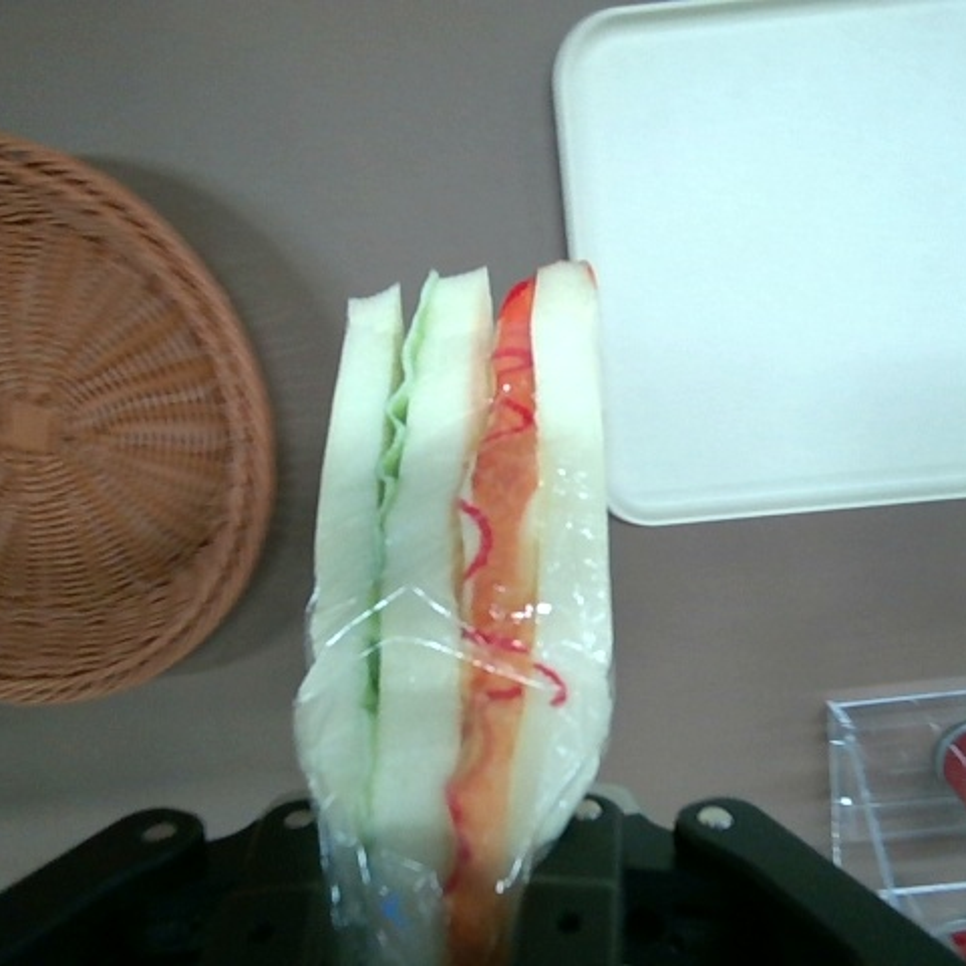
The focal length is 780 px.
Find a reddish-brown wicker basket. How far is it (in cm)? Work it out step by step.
Position in the image: (59, 415)
Edges: (96, 172), (96, 695)
Span in the image = 695 - 172 = 523 px
Real span ≈ 27.1 cm
Depth = focal length × real span / span in the image = 780 × 27.1 / 523 = 40.4 cm
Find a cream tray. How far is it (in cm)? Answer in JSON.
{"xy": [902, 242], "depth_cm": 41.5}
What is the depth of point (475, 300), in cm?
16.6
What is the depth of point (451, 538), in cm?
12.9
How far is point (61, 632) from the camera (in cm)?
45.1
